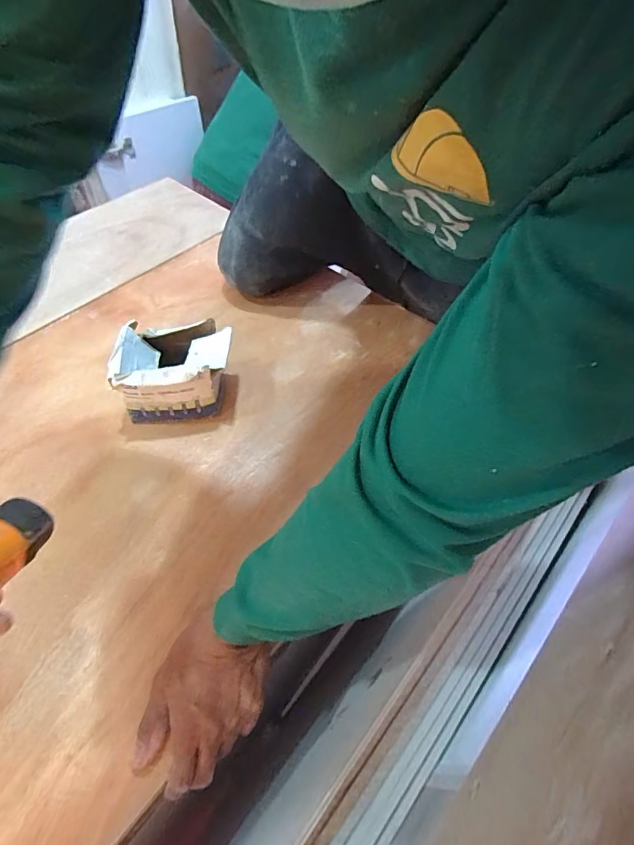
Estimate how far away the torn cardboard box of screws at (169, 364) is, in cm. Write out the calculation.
Edge pixels: (107, 364), (227, 364)
True size ≈ 16.6 cm
Size in pixels = 227 - 107 = 120 px
Focal length ≈ 450 px
Depth = focal length · true size / size in pixels = 450 · 16.6 / 120 = 62.3 cm
